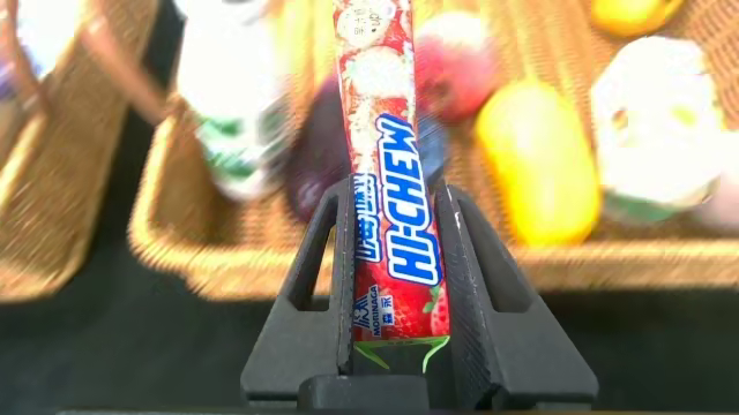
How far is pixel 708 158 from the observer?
18.8 centimetres

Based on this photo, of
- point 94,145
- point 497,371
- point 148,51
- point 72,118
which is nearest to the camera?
point 497,371

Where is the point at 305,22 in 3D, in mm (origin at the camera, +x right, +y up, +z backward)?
(-56, 172, -340)

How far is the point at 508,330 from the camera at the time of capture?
8.0 cm

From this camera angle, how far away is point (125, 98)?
295 millimetres

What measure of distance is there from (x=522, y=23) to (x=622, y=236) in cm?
21.4

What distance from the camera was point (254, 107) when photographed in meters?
0.177

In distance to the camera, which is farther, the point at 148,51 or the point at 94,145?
the point at 148,51

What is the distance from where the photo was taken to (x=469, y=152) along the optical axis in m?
0.281

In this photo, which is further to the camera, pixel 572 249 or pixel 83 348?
pixel 83 348

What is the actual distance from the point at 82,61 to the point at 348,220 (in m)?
0.252

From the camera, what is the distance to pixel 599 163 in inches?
8.81

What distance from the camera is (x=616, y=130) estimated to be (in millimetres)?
211

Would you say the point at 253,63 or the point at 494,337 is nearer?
the point at 494,337

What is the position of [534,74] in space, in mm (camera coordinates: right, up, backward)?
(141, 116, -315)

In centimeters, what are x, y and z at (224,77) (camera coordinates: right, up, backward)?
(-6.2, 5.9, -16.4)

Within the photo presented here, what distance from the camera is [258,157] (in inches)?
8.29

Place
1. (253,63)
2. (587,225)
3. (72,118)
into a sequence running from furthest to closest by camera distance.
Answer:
(72,118)
(587,225)
(253,63)

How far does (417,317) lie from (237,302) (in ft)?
0.519

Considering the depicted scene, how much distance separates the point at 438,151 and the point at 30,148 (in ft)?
0.735

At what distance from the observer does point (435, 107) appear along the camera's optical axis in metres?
0.260

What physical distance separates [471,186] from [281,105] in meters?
0.147

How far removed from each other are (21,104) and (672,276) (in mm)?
396
